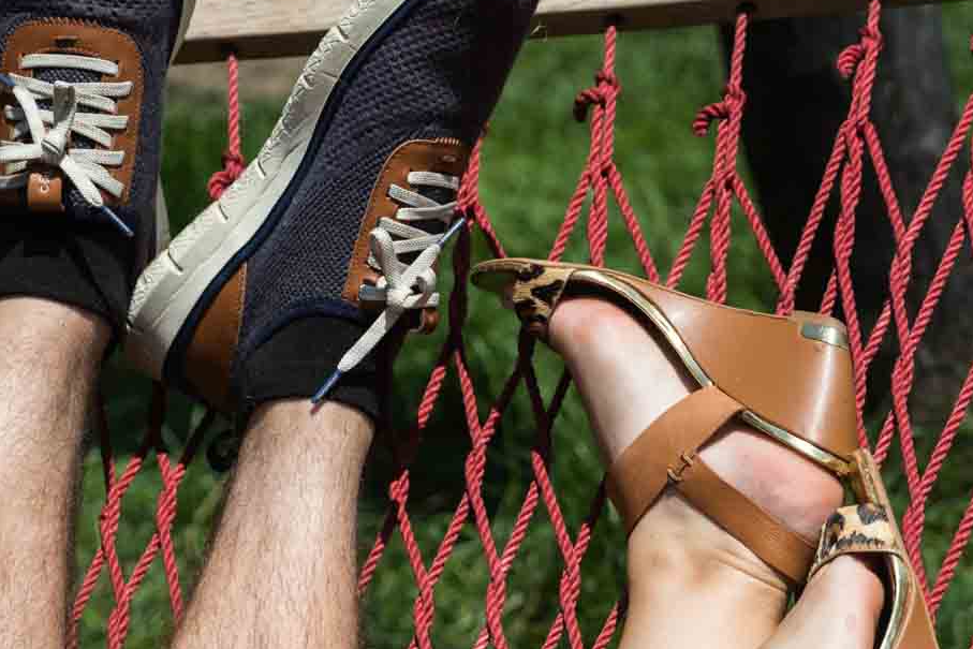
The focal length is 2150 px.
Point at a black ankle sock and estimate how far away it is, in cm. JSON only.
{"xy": [313, 366], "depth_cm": 105.2}
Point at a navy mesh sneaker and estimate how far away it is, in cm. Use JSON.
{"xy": [75, 46], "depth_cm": 110.7}
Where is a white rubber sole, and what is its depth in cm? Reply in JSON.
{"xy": [285, 147], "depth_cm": 108.6}
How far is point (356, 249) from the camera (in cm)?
108.0
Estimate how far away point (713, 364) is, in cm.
105.0
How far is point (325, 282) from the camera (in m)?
1.069
